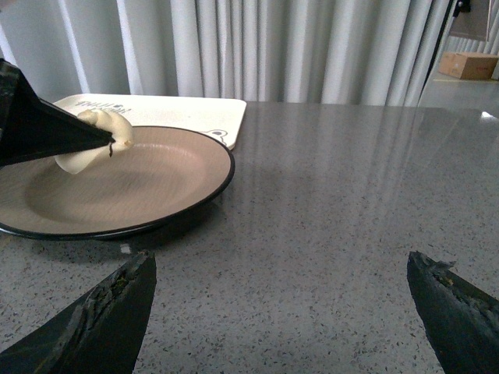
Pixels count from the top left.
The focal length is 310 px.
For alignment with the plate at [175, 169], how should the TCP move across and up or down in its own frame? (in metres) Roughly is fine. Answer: Shift 0.09 metres left and 0.09 metres down.
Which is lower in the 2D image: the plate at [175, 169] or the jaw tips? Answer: In the 2D image, the jaw tips appear lower than the plate at [175, 169].
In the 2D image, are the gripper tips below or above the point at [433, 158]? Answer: In the 2D image, the gripper tips are below the point at [433, 158].
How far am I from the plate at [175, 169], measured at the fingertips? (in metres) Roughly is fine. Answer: Looks like 0.28 metres.
